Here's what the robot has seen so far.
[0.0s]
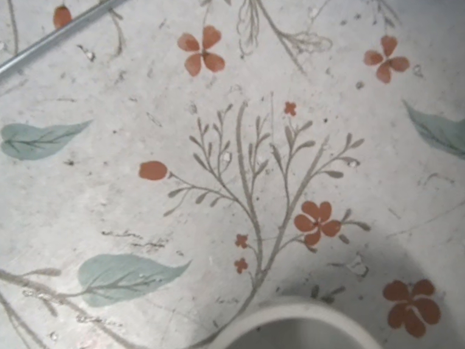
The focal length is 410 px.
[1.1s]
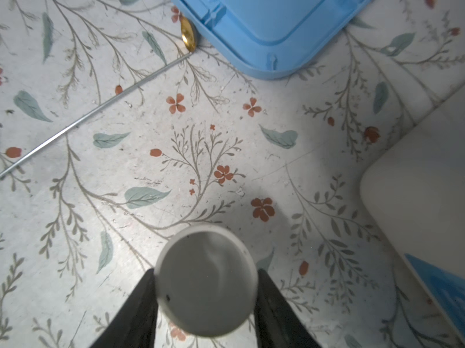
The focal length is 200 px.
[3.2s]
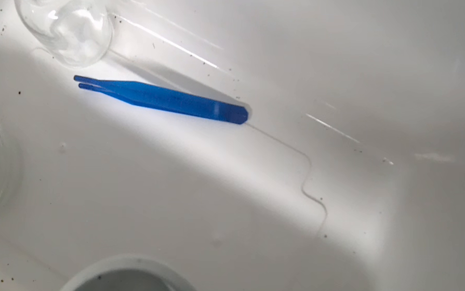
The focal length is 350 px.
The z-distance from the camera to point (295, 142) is 23.2 centimetres.
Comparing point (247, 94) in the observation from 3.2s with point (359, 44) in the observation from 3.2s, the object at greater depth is point (247, 94) in the observation from 3.2s.
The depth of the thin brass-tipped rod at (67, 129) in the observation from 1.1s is 12.0 centimetres.
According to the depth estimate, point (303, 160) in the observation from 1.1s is 14.7 centimetres from the camera.
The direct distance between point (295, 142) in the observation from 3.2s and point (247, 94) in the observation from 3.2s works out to 4.0 centimetres.
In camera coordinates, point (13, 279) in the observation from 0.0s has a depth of 12.6 centimetres.
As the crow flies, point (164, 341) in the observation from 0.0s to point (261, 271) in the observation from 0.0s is 3.4 centimetres.
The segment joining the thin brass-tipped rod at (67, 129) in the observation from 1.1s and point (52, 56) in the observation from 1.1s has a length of 5.3 centimetres.
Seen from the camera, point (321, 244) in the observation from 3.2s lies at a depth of 23.1 centimetres.
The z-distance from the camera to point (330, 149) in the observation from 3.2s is 23.5 centimetres.
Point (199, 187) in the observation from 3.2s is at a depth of 22.1 centimetres.
